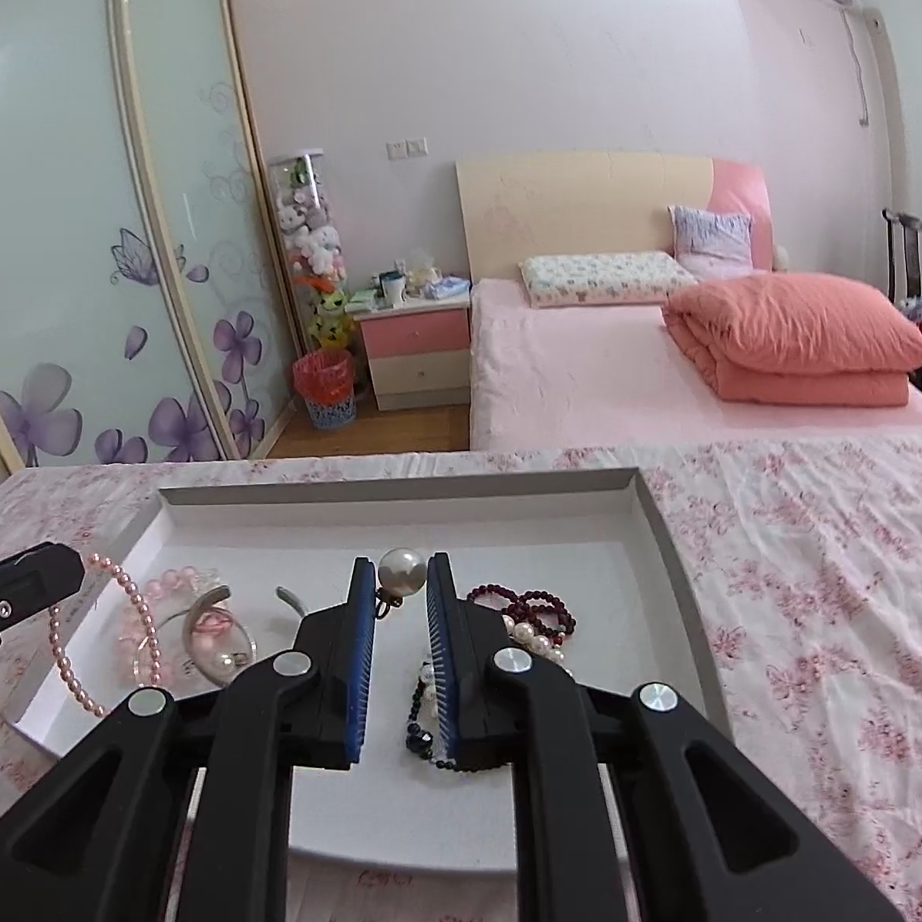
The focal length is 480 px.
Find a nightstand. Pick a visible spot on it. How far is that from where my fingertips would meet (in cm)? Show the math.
Where the fingertips would meet: pixel (405, 582), depth ≈ 12.9 cm
Nightstand: pixel (417, 345), depth ≈ 188.7 cm
Forward = object depth - fingertip depth = 188.7 - 12.9 = 175.8 cm
Right of the fingertips ≈ 6.4 cm
Down from the fingertips ≈ -46.1 cm
Total distance = sqrt(forward^2 + right^2 + down^2) = sqrt(175.8^2 + 6.4^2 + (-46.1)^2) = 181.9 cm
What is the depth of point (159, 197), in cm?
120.8
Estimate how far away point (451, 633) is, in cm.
8.9
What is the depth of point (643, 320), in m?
1.364
